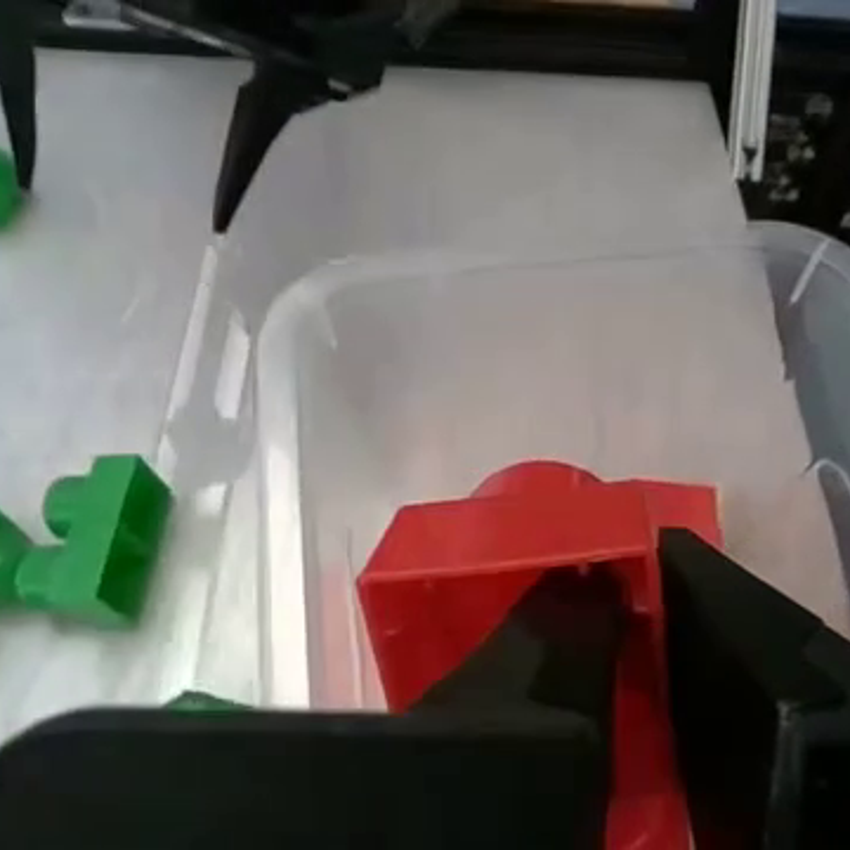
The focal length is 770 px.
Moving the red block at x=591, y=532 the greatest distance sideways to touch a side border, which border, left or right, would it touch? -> left
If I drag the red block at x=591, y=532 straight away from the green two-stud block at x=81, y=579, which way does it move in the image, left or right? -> right
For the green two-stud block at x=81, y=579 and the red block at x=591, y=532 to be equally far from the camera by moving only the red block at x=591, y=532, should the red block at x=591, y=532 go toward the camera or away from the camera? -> away from the camera
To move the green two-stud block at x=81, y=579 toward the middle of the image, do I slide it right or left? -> right
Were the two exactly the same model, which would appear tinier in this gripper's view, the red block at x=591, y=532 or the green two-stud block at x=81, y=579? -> the green two-stud block
